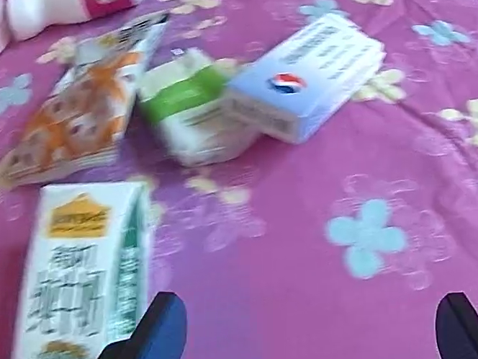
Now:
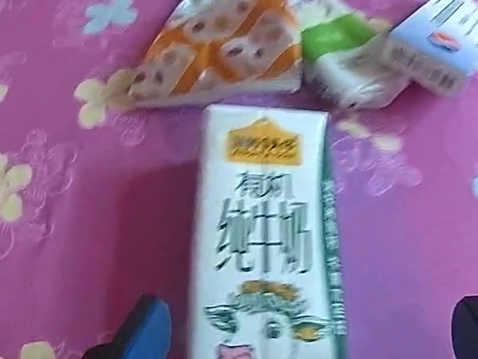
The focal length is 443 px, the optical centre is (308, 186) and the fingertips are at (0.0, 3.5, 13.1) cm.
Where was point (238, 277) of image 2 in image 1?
[44, 338]
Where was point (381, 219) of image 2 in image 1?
[217, 274]
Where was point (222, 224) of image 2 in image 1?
[36, 293]
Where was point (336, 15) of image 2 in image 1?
[196, 69]
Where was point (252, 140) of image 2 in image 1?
[70, 216]
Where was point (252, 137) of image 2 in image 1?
[71, 213]
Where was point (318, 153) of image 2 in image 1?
[122, 223]
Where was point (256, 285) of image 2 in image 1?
[57, 344]
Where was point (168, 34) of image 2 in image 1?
[39, 116]
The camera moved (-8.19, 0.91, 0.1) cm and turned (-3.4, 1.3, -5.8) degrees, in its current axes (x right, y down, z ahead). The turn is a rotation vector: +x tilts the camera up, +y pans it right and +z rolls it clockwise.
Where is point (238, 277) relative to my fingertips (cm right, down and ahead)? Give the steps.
Same point in image 1: (44, 338)
Lens distortion: too large to triangulate
Depth by eye ~ 13.2 cm
Right of the camera = (x - centre x) * depth / focal length = (238 - 308) * 13.2 / 443 = -2.1 cm
Down from the camera = (y - centre y) * depth / focal length = (277 - 186) * 13.2 / 443 = 2.7 cm
Offset = (right, down, depth) - fingertips = (-2.1, 2.7, 13.2) - (0.0, 3.5, 13.1) = (-2.1, -0.8, 0.1) cm
Between the fingers? maybe
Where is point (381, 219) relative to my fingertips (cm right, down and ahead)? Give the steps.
Same point in image 1: (217, 274)
Lens distortion: small
Without the rotation = (217, 274) rotated by (3.4, -1.3, 5.8) degrees = (200, 237)
Parallax in x = 200 - 381 = -181 px
Pixels from centre = 200 - 308 = -108 px
Depth = (focal length * move right - pixels from centre * move ahead) / parallax = (443 * (-8.19) - (-108) * 0.1) / (-181) = (-3628.17 - (-10.8)) / (-181) = -3617.37 / (-181) = 20.0 cm
Right of the camera = (x - centre x) * depth / focal length = (381 - 308) * 20.0 / 443 = 3.3 cm
Down from the camera = (y - centre y) * depth / focal length = (219 - 186) * 20.0 / 443 = 1.5 cm
Offset = (right, down, depth) - fingertips = (3.3, 1.5, 20.0) - (0.0, 3.5, 13.1) = (3.3, -2.0, 6.9) cm
Between the fingers? no
